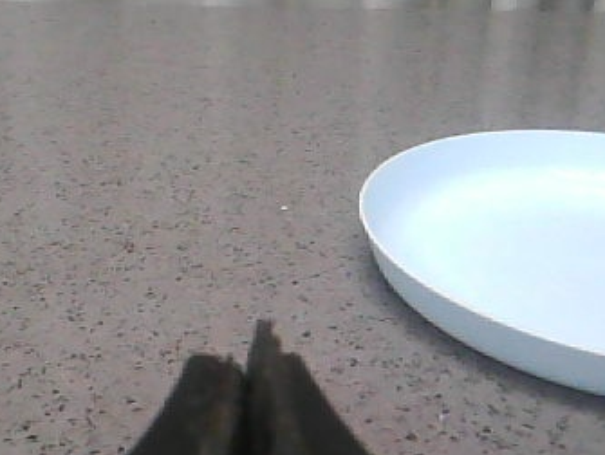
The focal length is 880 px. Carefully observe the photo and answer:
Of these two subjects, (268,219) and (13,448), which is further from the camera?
(268,219)

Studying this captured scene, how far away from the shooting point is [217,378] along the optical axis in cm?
10.9

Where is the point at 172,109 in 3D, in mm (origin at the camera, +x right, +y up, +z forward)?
(-71, 65, 478)

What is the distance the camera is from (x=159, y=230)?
0.343 m

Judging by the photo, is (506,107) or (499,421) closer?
(499,421)

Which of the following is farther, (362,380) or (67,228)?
(67,228)

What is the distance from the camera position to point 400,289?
0.294 metres

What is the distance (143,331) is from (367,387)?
73 mm

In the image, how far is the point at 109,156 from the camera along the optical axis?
1.349 ft

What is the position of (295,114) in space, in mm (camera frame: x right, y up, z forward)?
(-4, 61, 477)

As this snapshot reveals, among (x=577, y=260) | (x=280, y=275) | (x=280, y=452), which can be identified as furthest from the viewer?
(x=577, y=260)

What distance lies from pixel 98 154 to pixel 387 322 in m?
0.186

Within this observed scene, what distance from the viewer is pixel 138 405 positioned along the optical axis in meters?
0.243

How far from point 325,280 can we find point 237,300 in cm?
3.5

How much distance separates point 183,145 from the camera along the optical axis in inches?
16.83

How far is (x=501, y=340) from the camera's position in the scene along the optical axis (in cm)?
26.2

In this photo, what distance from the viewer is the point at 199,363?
0.114 metres

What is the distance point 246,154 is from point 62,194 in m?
0.094

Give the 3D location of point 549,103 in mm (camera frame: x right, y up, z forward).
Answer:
(140, 70, 513)

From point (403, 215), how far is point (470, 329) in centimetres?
8.9

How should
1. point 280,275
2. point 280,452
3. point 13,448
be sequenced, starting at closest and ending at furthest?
point 280,452 < point 13,448 < point 280,275

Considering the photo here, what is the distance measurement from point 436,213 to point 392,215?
0.027m

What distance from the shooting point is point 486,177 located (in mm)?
389
